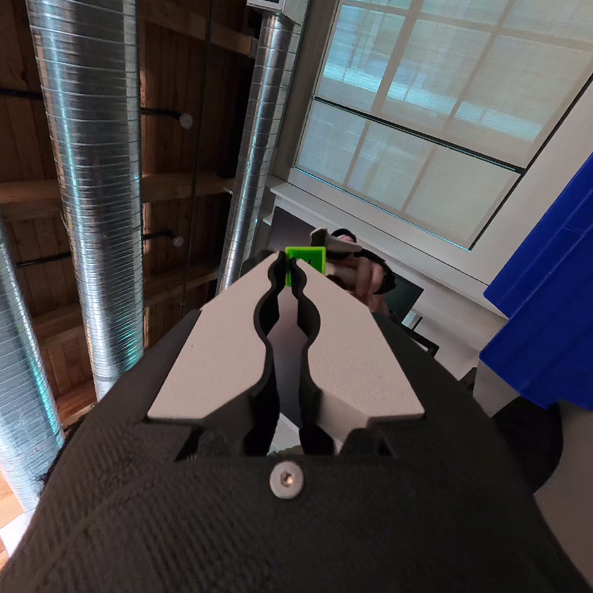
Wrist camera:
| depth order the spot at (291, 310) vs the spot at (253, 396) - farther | spot at (291, 310) |
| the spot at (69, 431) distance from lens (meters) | 3.31 |
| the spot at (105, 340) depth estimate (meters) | 2.42 |
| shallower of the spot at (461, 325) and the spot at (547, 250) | spot at (547, 250) |
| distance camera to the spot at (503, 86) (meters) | 2.07 |
